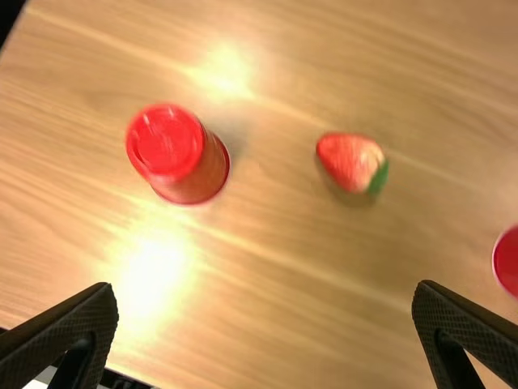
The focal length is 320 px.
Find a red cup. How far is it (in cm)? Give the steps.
Position in the image: (182, 160)
Opposite edges: (149, 181), (202, 128)
Apparent size = sqrt((202 - 149)**2 + (181 - 128)**2) = 75 px
Actual size ~ 6.0 cm
Distance = focal length * actual size / apparent size = 320 * 6.0 / 75 = 25.6 cm
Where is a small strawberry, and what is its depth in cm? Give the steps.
Position in the image: (353, 158)
Opposite edges: (320, 161), (388, 165)
Apparent size = sqrt((388 - 320)**2 + (165 - 161)**2) = 68 px
Actual size ~ 7.1 cm
Distance = focal length * actual size / apparent size = 320 * 7.1 / 68 = 33.4 cm
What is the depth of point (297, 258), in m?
0.360
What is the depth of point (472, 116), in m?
0.386
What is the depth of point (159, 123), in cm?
24.8
